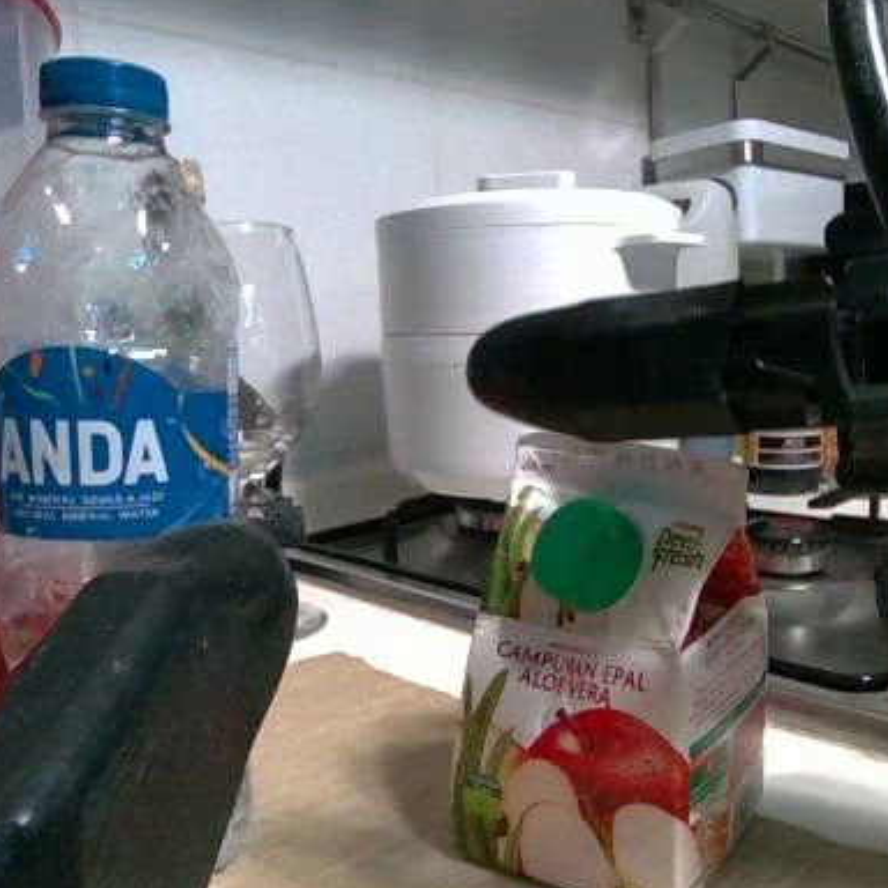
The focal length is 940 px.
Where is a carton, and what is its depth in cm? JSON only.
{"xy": [609, 704], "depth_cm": 22.2}
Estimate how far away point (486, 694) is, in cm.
24.4
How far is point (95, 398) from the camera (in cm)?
20.1
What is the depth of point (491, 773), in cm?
24.2
